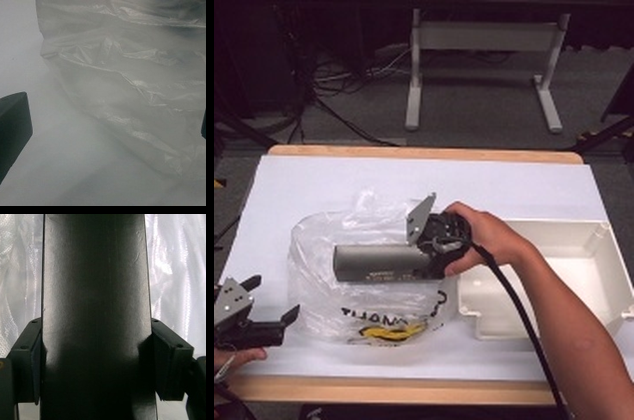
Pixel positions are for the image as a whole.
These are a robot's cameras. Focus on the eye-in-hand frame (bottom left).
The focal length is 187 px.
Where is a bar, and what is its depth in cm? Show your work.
Location: (94, 278)
Opposite edges: (43, 317), (150, 317)
Size in pixels = 150 - 43 = 107 px
Real size ≈ 4.8 cm
Depth = focal length · real size / size in pixels = 187 · 4.8 / 107 = 8.4 cm
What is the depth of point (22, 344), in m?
0.07
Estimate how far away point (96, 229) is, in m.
0.09
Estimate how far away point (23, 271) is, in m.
0.16
